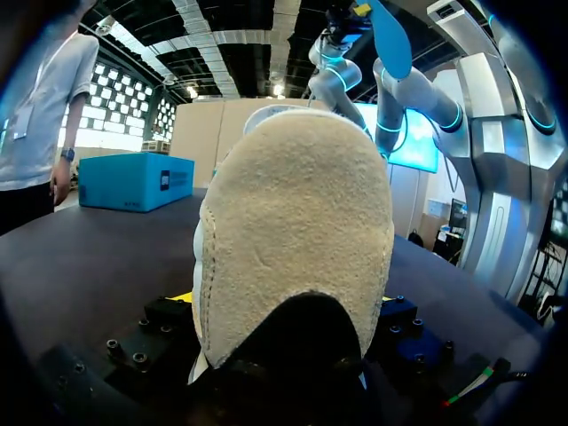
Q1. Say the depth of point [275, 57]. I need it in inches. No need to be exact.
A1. 155 inches.

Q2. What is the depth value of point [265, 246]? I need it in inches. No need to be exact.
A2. 2 inches.

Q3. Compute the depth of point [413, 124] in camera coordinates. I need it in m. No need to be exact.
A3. 1.37 metres.

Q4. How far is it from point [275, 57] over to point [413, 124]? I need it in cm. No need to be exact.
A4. 475 centimetres.

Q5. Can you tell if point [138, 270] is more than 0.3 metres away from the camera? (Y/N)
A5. N.

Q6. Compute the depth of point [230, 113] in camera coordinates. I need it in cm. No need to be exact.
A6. 216 centimetres.

